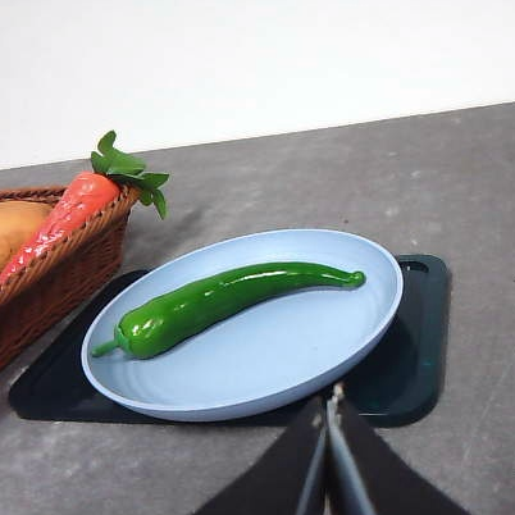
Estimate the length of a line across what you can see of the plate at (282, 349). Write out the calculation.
Real span ≈ 18.8 cm
Opposite edges: (87, 378), (401, 274)
Apparent span = √((401 - 87)² + (378 - 274)²) = 331 px
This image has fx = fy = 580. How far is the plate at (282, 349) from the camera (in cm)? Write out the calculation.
Distance = focal length · real span / apparent span = 580 · 18.8 / 331 = 32.9 cm
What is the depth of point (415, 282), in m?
0.392
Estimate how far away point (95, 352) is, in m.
0.343
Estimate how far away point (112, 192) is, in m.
0.465
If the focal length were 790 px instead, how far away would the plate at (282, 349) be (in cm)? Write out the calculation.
Distance = focal length · real span / apparent span = 790 · 18.8 / 331 = 44.9 cm
